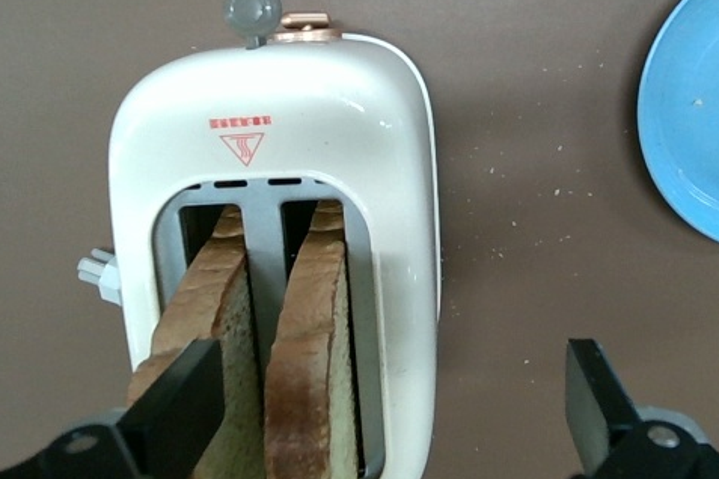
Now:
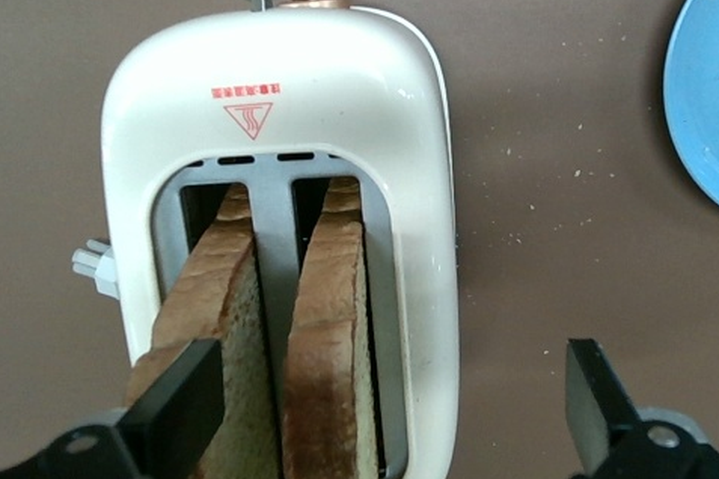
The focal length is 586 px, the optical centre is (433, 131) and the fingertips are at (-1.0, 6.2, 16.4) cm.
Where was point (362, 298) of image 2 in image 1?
[343, 312]
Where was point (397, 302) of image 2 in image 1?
[376, 314]
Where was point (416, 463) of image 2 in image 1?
[392, 463]
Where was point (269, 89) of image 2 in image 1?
[260, 121]
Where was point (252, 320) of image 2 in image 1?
[243, 329]
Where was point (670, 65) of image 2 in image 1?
[644, 91]
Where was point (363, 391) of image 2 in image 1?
[341, 396]
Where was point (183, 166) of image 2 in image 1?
[182, 189]
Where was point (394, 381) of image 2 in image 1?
[372, 387]
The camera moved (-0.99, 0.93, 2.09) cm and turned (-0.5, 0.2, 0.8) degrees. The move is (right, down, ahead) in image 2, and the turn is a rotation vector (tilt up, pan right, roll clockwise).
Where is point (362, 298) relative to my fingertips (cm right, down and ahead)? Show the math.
In image 1: (343, 312)
Lens distortion: small, but the shift is too small to rely on once the turn is undone
Estimated depth ≈ 20.3 cm
Right of the camera = (x - centre x) · depth / focal length = (362 - 433) · 20.3 / 586 = -2.5 cm
Down from the camera = (y - centre y) · depth / focal length = (298 - 131) · 20.3 / 586 = 5.8 cm
Offset = (right, down, depth) - fingertips = (-2.5, 5.8, 20.3) - (-1.0, 6.2, 16.4) = (-1.5, -0.4, 3.9) cm
Would the fingertips close on that exact spot? no
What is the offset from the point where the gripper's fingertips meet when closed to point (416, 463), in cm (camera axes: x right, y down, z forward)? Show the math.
In image 1: (392, 463)
Lens distortion: small, but the shift is too small to rely on once the turn is undone
Estimated depth ≈ 23.1 cm
Right of the camera = (x - centre x) · depth / focal length = (416 - 433) · 23.1 / 586 = -0.7 cm
Down from the camera = (y - centre y) · depth / focal length = (463 - 131) · 23.1 / 586 = 13.1 cm
Offset = (right, down, depth) - fingertips = (-0.7, 13.1, 23.1) - (-1.0, 6.2, 16.4) = (0.3, 6.9, 6.7) cm
Would the fingertips close on that exact spot? no
